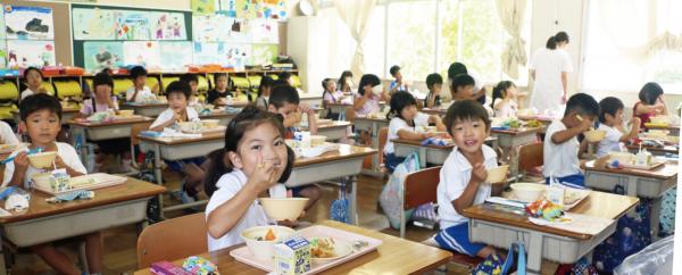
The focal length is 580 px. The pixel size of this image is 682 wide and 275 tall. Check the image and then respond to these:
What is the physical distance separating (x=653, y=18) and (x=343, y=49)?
5635mm

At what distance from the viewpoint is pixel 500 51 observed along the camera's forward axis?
8945 mm

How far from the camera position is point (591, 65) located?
804 centimetres

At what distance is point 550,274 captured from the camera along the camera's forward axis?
8.71ft

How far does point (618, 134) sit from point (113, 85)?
6.17 m

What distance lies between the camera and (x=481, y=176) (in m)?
2.37

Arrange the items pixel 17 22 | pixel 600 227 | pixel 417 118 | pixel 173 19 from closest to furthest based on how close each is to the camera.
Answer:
pixel 600 227 < pixel 417 118 < pixel 17 22 < pixel 173 19

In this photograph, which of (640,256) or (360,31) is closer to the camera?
(640,256)

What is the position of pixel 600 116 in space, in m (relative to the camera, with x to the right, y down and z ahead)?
(2.07, -0.17, 4.62)

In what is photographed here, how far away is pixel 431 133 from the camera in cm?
486

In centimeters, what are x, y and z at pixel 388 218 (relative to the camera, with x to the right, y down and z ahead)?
(36, 62, 444)

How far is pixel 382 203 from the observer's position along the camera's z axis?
14.2 feet

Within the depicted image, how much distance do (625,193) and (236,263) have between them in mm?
2591

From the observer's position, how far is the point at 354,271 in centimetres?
161

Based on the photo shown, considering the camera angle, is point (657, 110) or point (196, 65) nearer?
point (657, 110)

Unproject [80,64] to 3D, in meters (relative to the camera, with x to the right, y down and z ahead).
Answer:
(-3.85, -1.08, 8.55)

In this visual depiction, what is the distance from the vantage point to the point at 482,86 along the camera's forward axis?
7.38m

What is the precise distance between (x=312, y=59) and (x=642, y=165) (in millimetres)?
8201

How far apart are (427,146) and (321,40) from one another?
6.96m

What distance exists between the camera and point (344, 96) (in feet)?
28.4

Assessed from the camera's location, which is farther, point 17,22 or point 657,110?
point 17,22

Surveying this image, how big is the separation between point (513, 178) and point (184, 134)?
9.78ft

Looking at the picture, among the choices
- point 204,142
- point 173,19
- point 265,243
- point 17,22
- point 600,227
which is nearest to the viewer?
point 265,243
